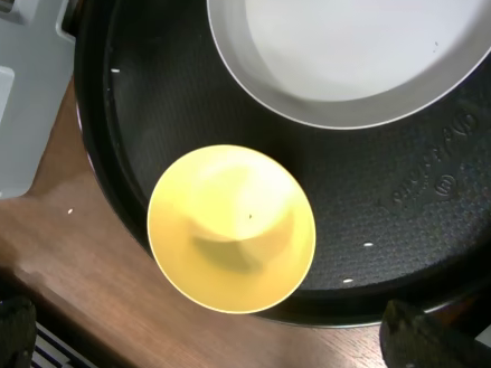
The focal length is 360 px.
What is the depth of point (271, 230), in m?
0.285
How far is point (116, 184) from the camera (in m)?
0.315
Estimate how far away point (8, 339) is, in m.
0.082
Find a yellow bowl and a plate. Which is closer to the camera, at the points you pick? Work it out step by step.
Yellow bowl: at (232, 229), depth ≈ 29.7 cm
Plate: at (360, 45), depth ≈ 24.9 cm
Depths: 24.9 < 29.7
Closer: plate
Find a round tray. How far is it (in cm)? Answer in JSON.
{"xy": [433, 207], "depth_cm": 25.2}
